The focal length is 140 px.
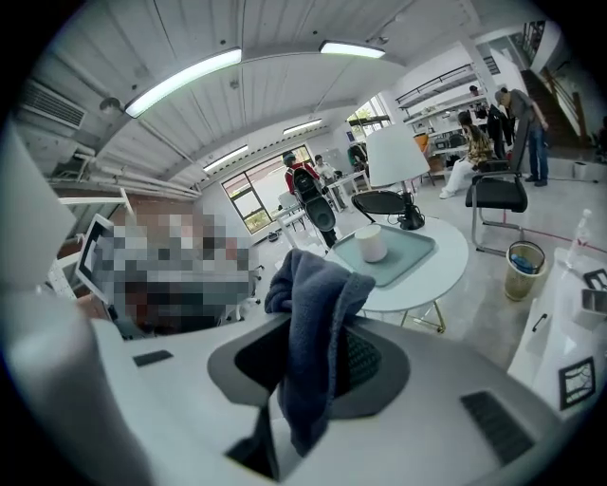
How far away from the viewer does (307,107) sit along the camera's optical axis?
108.83 inches

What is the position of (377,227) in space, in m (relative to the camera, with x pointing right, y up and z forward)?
(0.205, 0.042, 0.402)

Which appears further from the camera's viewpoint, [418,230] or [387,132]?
[418,230]

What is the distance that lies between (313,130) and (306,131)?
26.3 centimetres

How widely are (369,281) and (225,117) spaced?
10.838 feet

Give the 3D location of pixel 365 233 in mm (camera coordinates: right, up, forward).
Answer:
(169, 25, 405)

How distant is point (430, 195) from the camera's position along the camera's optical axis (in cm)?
205.1

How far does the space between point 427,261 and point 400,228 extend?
0.225 metres

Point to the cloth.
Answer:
(317, 285)

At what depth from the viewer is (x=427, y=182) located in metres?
2.482

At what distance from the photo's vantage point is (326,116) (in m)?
3.362

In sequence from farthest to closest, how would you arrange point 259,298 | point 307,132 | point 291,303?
point 307,132, point 259,298, point 291,303

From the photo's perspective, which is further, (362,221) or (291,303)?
(362,221)

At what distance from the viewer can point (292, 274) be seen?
0.352ft

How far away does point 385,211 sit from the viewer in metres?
0.770

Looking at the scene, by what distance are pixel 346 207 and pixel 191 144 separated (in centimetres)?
370.6

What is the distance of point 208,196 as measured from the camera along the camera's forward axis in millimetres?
4016

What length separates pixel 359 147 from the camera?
4.231 metres
